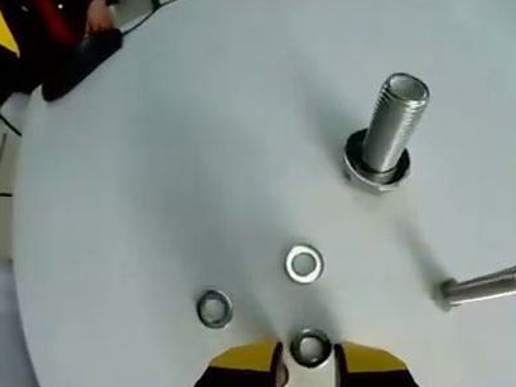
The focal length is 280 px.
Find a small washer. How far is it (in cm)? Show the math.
Pixel: (302, 249)
Opposite edges: (303, 244), (303, 284)
Size in the image = 284 - 244 = 40 px
True size ≈ 2.0 cm
Distance = focal length * true size / size in the image = 280 * 2.0 / 40 = 14.0 cm
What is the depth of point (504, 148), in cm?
16.1
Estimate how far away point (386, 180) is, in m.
0.134
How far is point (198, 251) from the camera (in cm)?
13.9
